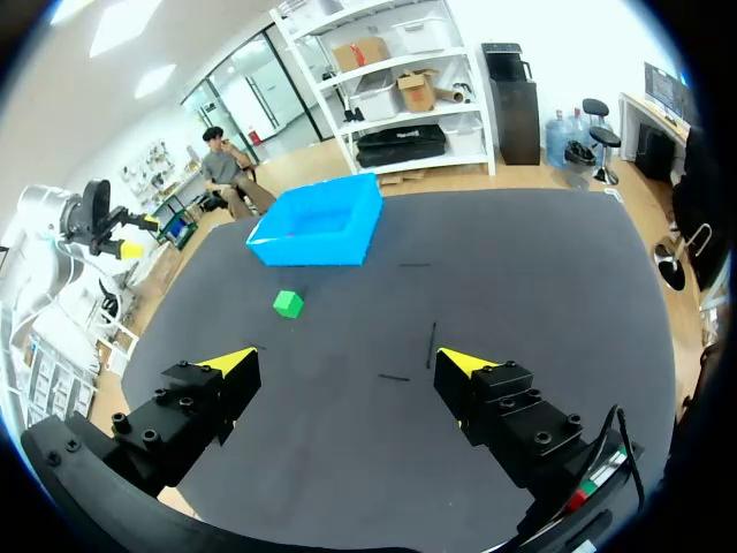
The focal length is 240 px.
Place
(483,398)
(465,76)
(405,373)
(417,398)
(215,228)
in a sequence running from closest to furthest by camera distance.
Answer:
(483,398), (417,398), (405,373), (215,228), (465,76)

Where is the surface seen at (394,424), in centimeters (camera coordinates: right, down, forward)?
(4.1, 16.3, 21.5)

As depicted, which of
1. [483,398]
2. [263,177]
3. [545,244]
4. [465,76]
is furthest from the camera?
[263,177]

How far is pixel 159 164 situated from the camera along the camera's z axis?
108.98 inches

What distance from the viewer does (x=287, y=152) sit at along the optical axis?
12.265 feet

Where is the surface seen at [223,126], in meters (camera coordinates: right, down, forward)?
(-2.267, -2.465, 3.249)

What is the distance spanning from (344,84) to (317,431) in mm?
2296

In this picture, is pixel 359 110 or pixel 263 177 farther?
pixel 263 177

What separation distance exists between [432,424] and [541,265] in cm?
24.3

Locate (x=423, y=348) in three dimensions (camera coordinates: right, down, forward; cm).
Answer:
(7.8, 9.2, 26.2)

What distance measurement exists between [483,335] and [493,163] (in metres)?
1.726

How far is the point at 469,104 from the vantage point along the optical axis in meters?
1.186

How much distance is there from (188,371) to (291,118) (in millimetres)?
4153

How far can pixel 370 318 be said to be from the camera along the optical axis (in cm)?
31.7

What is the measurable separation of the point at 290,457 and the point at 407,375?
175mm

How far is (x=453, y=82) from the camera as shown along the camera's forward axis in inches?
53.26

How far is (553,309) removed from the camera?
21.7cm

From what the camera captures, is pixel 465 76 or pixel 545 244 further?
pixel 465 76

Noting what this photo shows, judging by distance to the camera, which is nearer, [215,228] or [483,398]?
[483,398]

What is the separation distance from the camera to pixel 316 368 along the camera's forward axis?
0.968ft

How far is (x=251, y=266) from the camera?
508mm

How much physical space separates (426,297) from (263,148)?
4397mm

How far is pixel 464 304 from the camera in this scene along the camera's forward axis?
0.904 ft
